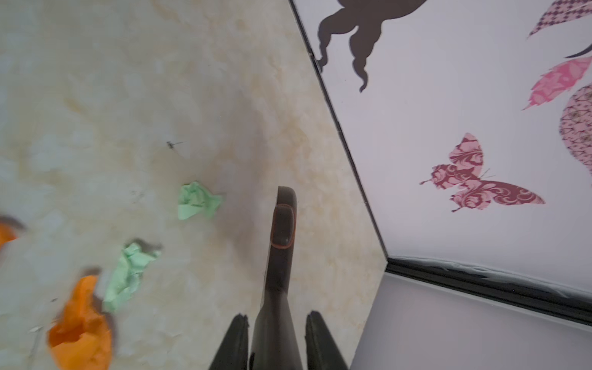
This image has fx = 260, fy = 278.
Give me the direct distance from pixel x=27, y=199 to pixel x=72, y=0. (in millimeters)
159 mm.
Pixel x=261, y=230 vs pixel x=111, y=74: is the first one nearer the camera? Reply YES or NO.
NO.
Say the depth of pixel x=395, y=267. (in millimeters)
757 mm.
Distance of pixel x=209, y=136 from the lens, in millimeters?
301 mm.
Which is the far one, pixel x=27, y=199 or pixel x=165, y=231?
Pixel x=165, y=231.
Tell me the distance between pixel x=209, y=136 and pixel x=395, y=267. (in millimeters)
656 mm.
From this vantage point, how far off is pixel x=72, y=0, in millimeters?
200 mm.
